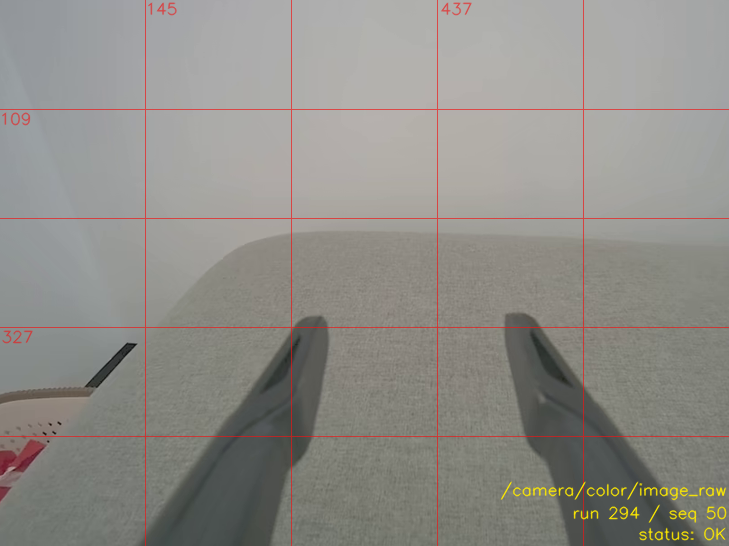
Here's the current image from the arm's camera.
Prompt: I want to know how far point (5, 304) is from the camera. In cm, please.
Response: Approx. 58.6 cm

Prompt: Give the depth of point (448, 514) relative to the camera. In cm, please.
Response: Approx. 21.3 cm

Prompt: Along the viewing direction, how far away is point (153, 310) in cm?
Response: Approx. 71.4 cm

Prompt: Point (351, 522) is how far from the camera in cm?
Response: Approx. 21.7 cm

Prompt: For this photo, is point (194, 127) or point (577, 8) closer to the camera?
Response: Point (577, 8)

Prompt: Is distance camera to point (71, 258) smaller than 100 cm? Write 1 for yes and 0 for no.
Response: 1

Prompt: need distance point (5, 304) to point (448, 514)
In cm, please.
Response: Approx. 61.9 cm

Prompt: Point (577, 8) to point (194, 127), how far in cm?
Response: Approx. 43.4 cm

